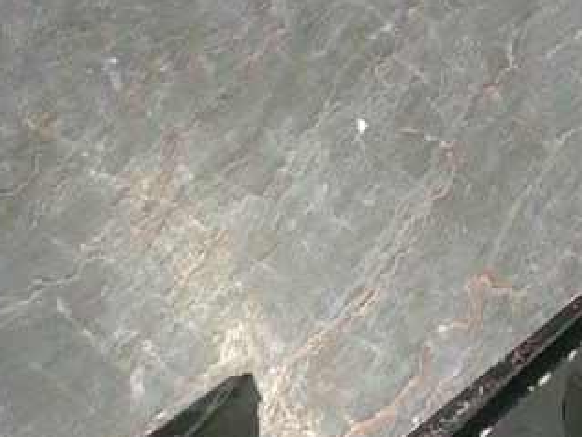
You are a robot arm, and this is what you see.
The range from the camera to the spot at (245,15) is 29.5 cm.
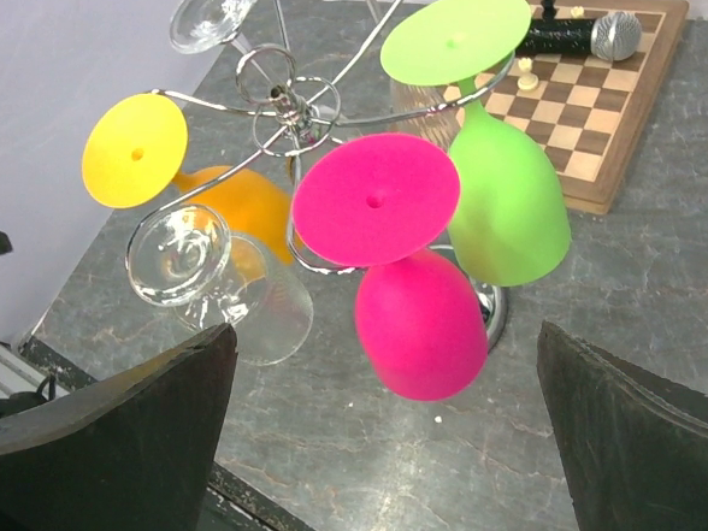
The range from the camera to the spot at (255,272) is 28.7 cm.
